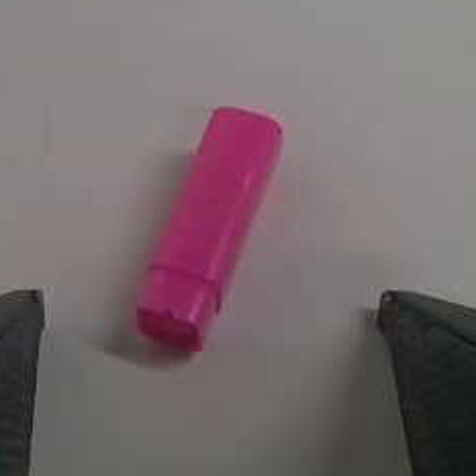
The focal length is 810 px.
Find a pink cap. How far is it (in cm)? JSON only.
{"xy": [209, 223], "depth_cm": 9.8}
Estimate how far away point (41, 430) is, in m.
0.095
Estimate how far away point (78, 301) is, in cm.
10.5
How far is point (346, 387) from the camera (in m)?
0.098
